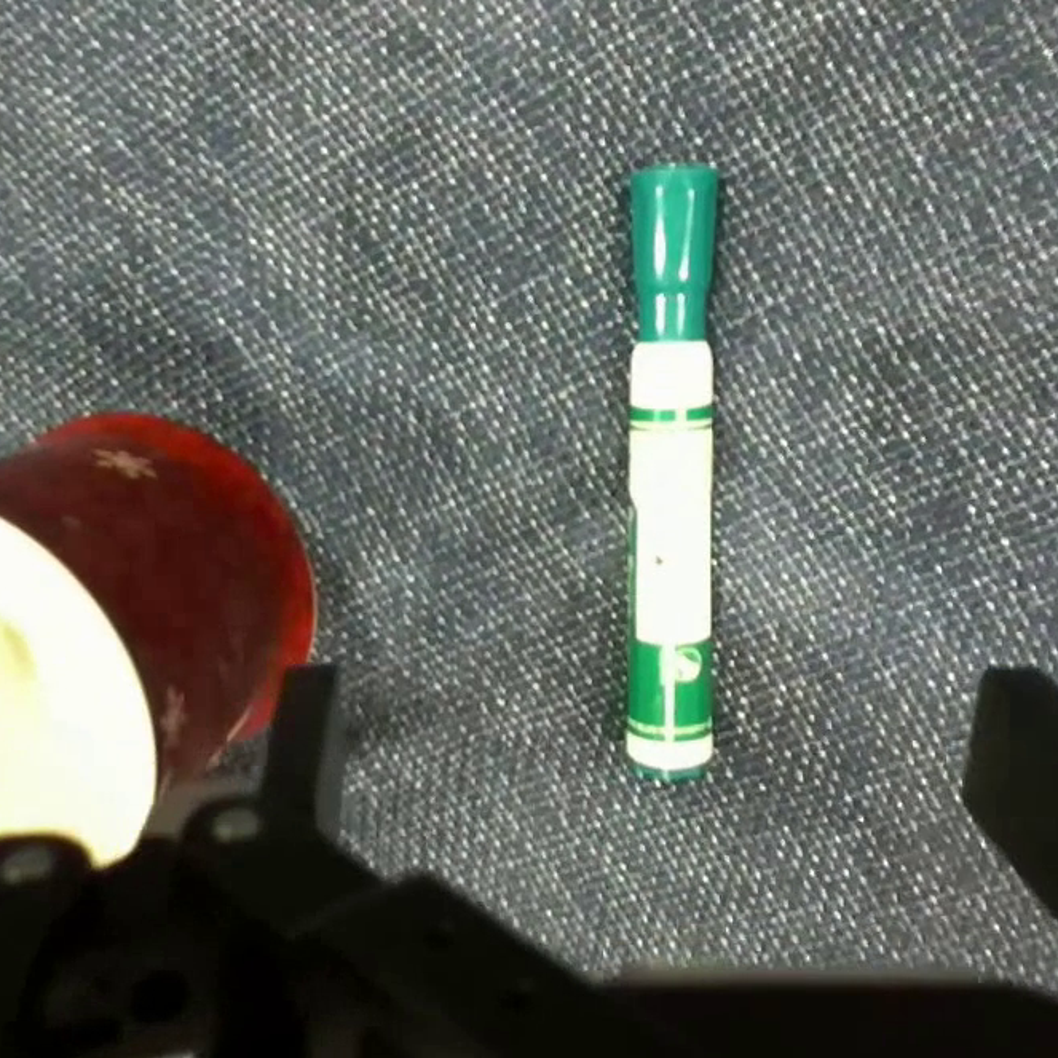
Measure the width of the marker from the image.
The marker is approximately 1.8 centimeters in width.
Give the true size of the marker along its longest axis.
In the real world, the longest dimension of the marker is about 13.3 centimeters.
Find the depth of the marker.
The marker sits 24.8 centimeters from the camera.
